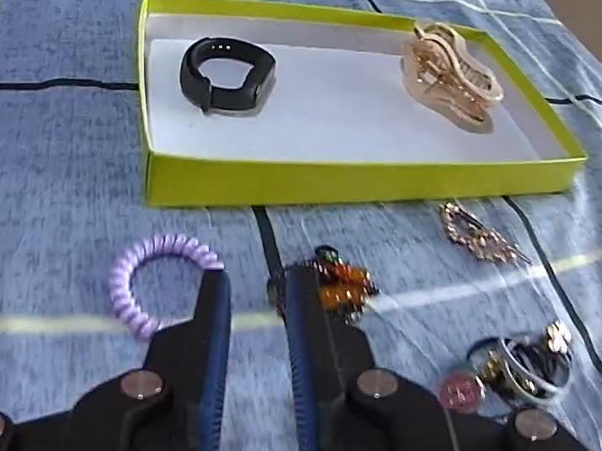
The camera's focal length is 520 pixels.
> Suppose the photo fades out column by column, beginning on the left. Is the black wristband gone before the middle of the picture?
yes
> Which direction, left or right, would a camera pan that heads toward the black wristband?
left
